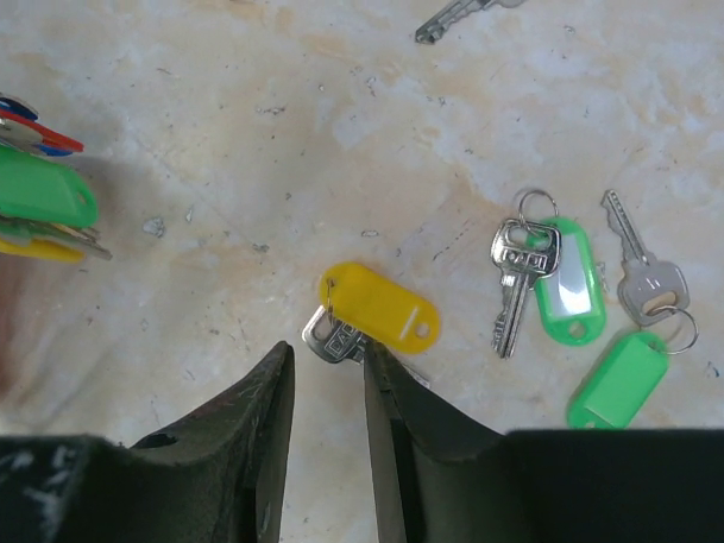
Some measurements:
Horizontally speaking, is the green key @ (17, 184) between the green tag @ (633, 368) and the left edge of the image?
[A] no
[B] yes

[B] yes

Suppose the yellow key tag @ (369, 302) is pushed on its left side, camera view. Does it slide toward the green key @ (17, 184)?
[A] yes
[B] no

[B] no

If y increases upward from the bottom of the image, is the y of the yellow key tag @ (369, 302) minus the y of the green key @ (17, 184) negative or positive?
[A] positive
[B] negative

[B] negative

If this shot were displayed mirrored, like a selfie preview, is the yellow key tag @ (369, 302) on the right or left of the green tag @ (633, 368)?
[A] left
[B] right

[B] right

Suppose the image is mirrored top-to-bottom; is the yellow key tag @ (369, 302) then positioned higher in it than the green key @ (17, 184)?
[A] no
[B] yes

[B] yes

